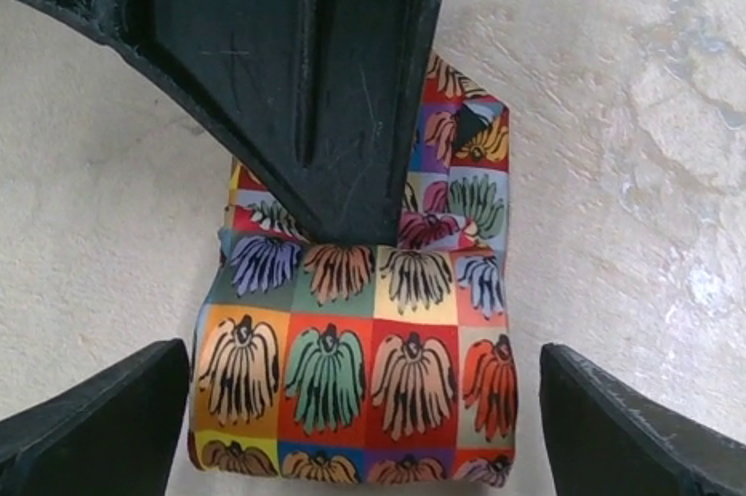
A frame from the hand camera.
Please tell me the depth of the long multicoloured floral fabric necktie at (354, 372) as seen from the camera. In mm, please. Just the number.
138

